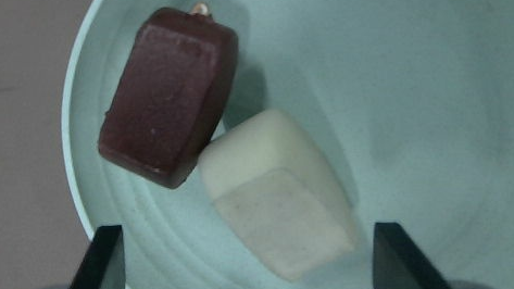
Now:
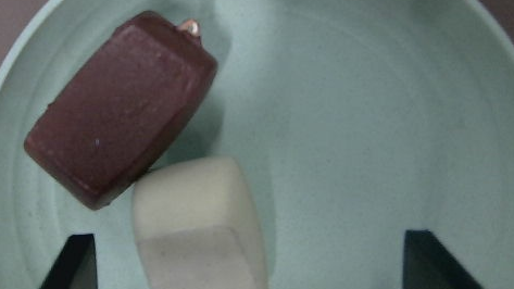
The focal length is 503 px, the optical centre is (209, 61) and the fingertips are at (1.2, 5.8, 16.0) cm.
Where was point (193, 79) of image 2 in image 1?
[215, 53]
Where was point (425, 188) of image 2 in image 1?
[477, 79]
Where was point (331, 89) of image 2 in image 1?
[353, 18]
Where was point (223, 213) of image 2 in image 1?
[274, 157]
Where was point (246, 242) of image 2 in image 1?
[305, 176]
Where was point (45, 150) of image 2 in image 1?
[115, 151]
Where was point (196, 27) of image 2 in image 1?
[205, 7]
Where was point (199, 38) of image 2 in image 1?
[210, 16]
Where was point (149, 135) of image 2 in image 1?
[193, 112]
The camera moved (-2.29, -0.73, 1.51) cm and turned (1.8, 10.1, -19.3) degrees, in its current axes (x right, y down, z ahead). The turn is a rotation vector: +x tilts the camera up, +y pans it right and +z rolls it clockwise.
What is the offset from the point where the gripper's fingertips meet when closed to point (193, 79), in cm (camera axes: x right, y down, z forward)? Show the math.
Match in image 1: (215, 53)
Lens distortion: small
Without the rotation = (215, 53) rotated by (-1.8, -10.1, 19.3) degrees = (127, 56)
Parallax in x = 127 - 193 = -66 px
Pixels from centre = 127 - 209 = -82 px
Depth = (focal length * move right - pixels from centre * move ahead) / parallax = (503 * (-2.29) - (-82) * 1.51) / (-66) = (-1151.87 - (-123.82)) / (-66) = -1028.05 / (-66) = 15.6 cm
Right of the camera = (x - centre x) * depth / focal length = (193 - 209) * 15.6 / 503 = -0.5 cm
Down from the camera = (y - centre y) * depth / focal length = (79 - 61) * 15.6 / 503 = 0.6 cm
From the fingertips = (right, down, depth) - fingertips = (-0.5, 0.6, 15.6) - (1.2, 5.8, 16.0) = (-1.7, -5.2, -0.4) cm
Would the fingertips close on that exact spot? no
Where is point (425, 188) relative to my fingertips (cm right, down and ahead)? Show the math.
Match in image 1: (477, 79)
Lens distortion: small
Without the rotation = (477, 79) rotated by (-1.8, -10.1, 19.3) degrees = (353, 160)
Parallax in x = 353 - 425 = -72 px
Pixels from centre = 353 - 209 = 144 px
Depth = (focal length * move right - pixels from centre * move ahead) / parallax = (503 * (-2.29) - 144 * 1.51) / (-72) = (-1151.87 - 217.44) / (-72) = -1369.31 / (-72) = 19.0 cm
Right of the camera = (x - centre x) * depth / focal length = (425 - 209) * 19.0 / 503 = 8.2 cm
Down from the camera = (y - centre y) * depth / focal length = (188 - 61) * 19.0 / 503 = 4.8 cm
From the fingertips = (right, down, depth) - fingertips = (8.2, 4.8, 19.0) - (1.2, 5.8, 16.0) = (7.0, -1.0, 3.0) cm
Would the fingertips close on that exact spot? no
